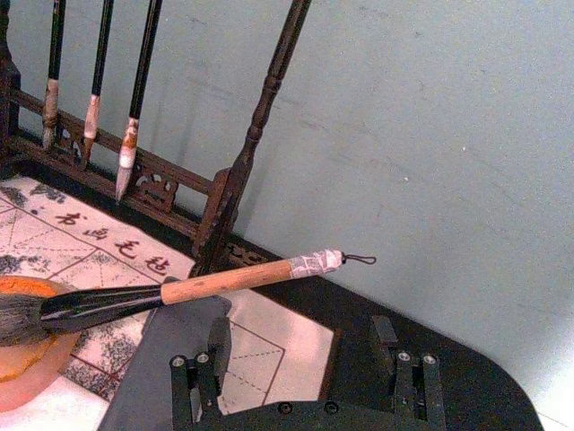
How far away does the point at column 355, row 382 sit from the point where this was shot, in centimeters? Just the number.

31.7

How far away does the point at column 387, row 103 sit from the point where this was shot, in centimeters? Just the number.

36.4

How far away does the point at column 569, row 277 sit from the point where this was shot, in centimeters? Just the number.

37.7

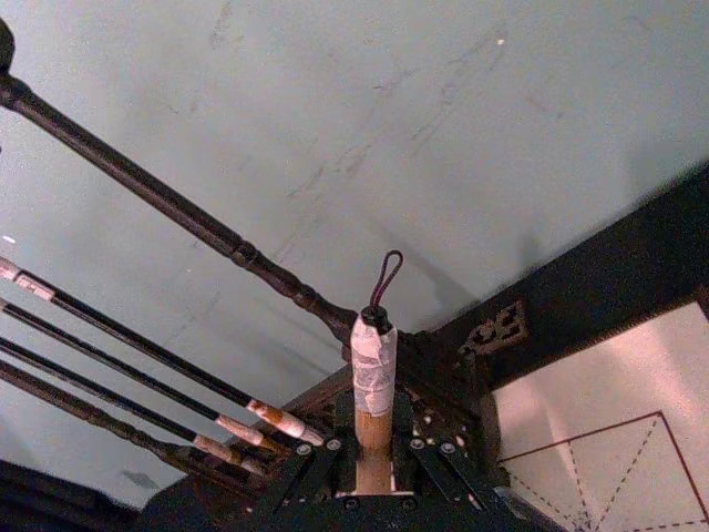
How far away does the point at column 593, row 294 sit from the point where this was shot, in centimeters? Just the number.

29.6

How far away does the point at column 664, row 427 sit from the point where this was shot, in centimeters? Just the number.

21.2

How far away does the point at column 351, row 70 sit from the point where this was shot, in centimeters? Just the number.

27.7

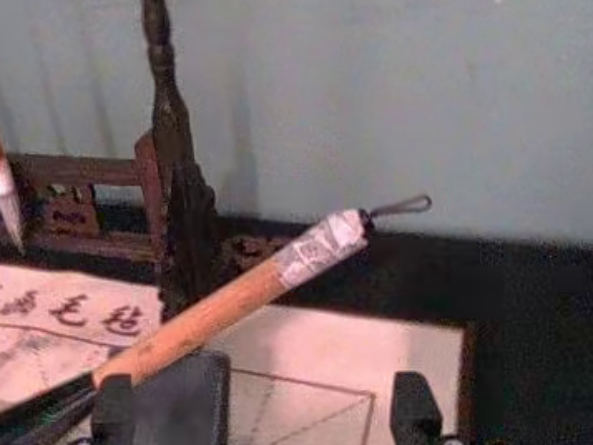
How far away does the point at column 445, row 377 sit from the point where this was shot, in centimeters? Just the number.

33.5

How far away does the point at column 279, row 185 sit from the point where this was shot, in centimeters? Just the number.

46.1

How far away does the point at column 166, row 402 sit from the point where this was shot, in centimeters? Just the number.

24.9

